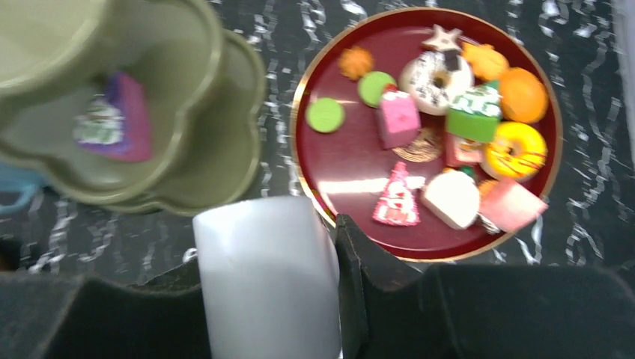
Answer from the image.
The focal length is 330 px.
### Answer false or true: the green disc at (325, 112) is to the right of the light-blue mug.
true

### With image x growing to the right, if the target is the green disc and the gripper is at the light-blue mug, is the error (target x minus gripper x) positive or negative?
positive

